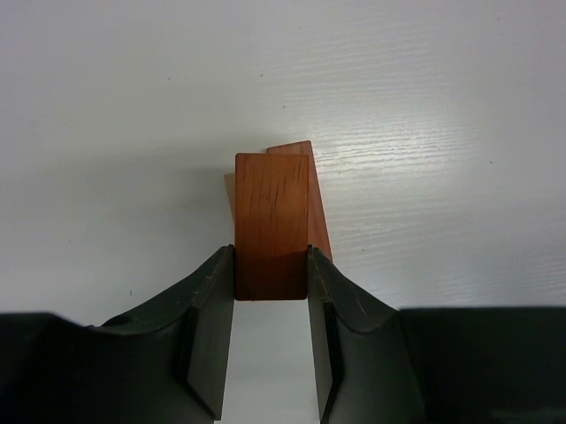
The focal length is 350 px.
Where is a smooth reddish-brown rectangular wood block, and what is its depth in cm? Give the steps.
Position in the image: (272, 207)
Opposite edges: (269, 299), (272, 154)
Apparent size = √((272 − 269)² + (299 − 154)²) = 145 px
Actual size ≈ 5.9 cm
Depth = focal length × actual size / apparent size = 350 × 5.9 / 145 = 14.2 cm
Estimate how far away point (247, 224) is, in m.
0.139
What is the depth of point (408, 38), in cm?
23.4
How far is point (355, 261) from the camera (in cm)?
25.2
